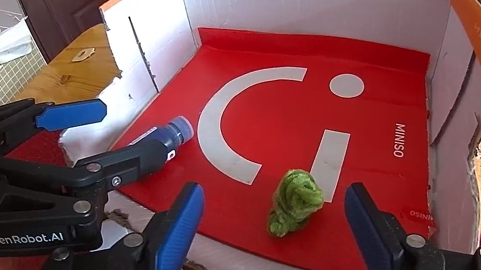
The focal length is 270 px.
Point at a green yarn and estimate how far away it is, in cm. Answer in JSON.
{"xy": [295, 202], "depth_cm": 13.4}
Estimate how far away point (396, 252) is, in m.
0.068
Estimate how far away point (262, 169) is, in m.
0.189
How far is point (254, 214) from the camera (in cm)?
16.3
